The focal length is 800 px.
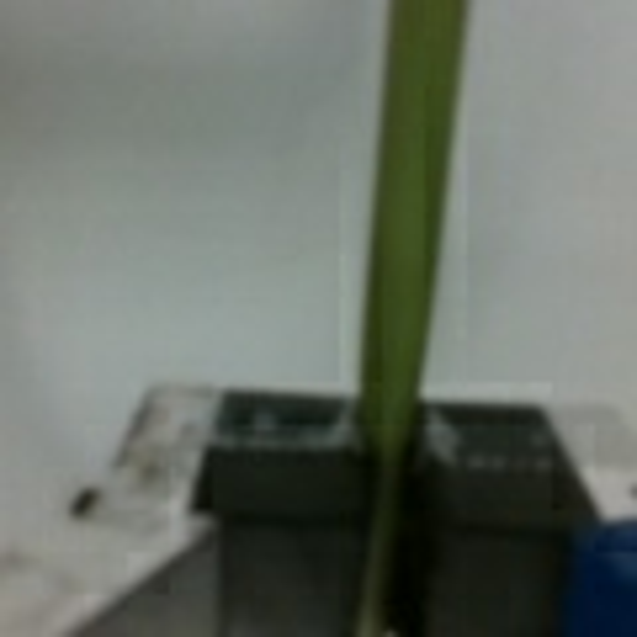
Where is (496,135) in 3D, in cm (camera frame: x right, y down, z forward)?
(3.6, -4.9, 19.1)

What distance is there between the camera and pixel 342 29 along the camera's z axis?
0.568 ft

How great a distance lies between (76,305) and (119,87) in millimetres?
56

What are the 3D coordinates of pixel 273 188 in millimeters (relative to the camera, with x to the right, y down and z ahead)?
(-17, -37, 190)

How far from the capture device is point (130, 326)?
205 mm

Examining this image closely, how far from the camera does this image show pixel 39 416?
0.217 meters

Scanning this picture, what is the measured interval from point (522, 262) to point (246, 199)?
0.073 meters

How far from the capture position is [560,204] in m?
0.202

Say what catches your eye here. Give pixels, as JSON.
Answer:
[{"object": "stem", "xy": [406, 268]}]

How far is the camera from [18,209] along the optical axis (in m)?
0.186

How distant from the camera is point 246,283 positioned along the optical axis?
203 mm

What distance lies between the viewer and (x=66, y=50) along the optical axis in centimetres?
16.9

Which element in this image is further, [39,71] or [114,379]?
[114,379]

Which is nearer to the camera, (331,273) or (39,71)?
(39,71)

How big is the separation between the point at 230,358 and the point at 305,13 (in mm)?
88

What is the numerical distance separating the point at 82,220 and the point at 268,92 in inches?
2.08

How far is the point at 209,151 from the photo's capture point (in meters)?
0.184
